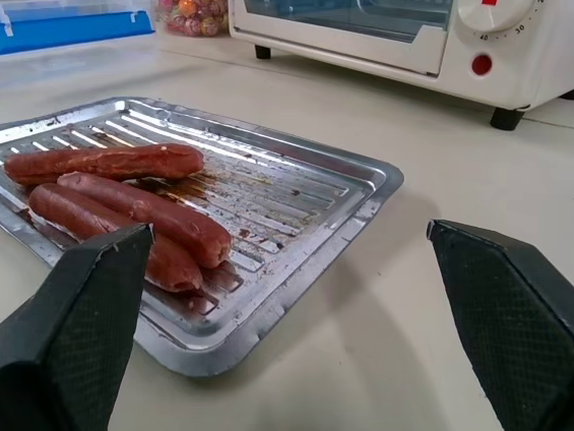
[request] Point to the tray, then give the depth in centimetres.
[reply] 290,190, 19.8 cm
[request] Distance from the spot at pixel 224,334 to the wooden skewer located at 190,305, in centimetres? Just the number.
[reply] not in frame
